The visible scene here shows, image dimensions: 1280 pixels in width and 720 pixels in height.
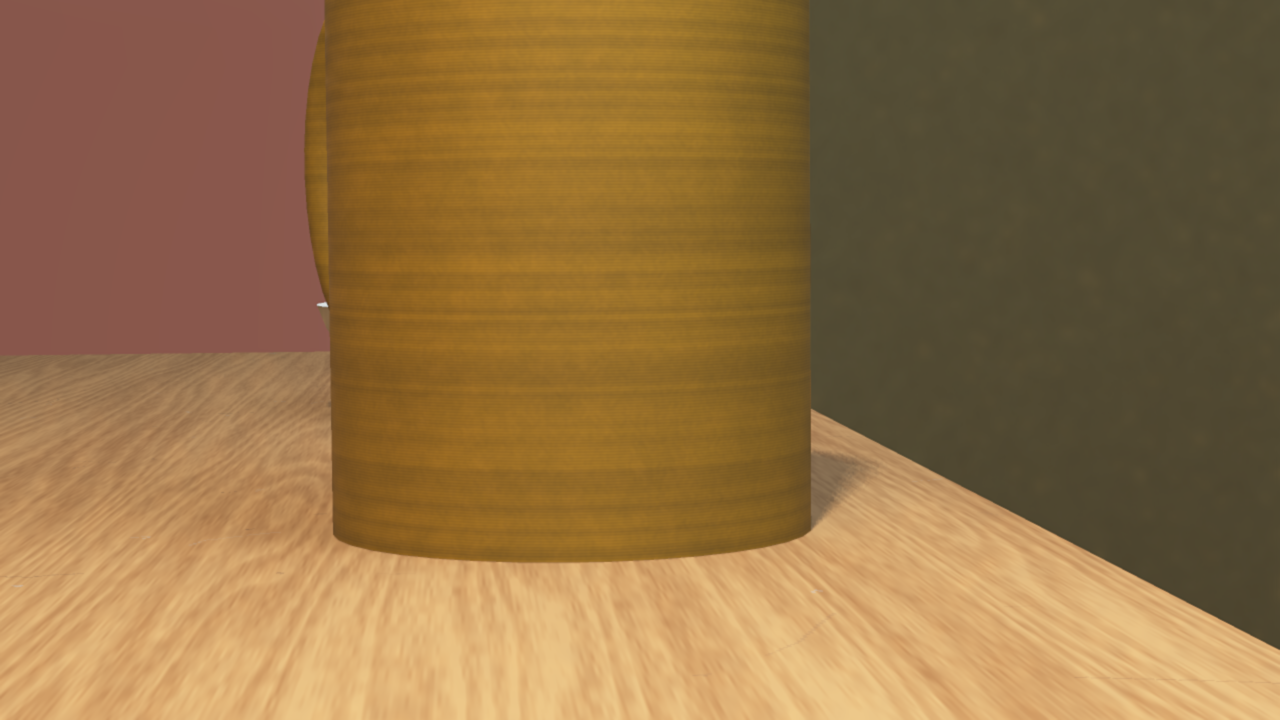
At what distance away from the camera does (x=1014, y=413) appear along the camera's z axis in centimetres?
419.9

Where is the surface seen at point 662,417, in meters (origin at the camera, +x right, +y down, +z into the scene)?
(0.003, 0.008, 0.322)

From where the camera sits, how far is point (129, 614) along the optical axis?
0.919ft

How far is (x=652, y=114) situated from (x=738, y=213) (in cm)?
2.0

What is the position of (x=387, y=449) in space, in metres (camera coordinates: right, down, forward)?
(-0.037, 0.013, 0.330)

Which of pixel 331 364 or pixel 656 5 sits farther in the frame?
pixel 331 364

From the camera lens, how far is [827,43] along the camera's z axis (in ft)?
14.959

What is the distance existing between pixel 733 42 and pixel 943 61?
4054mm

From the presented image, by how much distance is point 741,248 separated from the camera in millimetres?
328

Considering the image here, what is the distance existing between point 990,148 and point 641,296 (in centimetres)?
397.2

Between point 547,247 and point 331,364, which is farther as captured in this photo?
point 331,364

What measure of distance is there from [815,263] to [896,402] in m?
0.360

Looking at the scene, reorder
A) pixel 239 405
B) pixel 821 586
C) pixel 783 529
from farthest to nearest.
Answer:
1. pixel 239 405
2. pixel 783 529
3. pixel 821 586

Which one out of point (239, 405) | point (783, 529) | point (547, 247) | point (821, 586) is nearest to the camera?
point (821, 586)

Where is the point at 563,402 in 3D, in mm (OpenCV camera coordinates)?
(-11, 6, 319)

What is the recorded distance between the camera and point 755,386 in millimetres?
331

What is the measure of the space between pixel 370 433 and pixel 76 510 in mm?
78

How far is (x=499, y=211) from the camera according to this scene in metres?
0.318

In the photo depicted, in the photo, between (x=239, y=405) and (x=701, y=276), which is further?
(x=239, y=405)

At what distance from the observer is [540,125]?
1.039ft

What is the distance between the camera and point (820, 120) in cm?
458.6

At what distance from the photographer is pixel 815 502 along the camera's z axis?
1.271ft

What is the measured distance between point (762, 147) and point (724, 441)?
0.143ft
